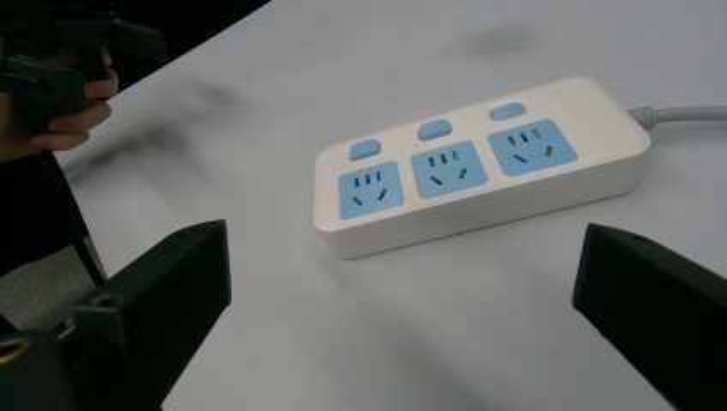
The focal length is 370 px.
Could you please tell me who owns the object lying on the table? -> I'm sorry, but I can't tell who owns it from the photo.
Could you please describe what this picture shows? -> A white power strip with blue socket panels and blue switches lies on a pale surface between two dark gripper jaws, with part of a hand holding a black device at the upper left.
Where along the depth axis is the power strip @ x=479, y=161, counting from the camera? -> about 7.5 in
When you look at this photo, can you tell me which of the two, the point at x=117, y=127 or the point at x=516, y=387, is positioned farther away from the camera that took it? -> the point at x=117, y=127
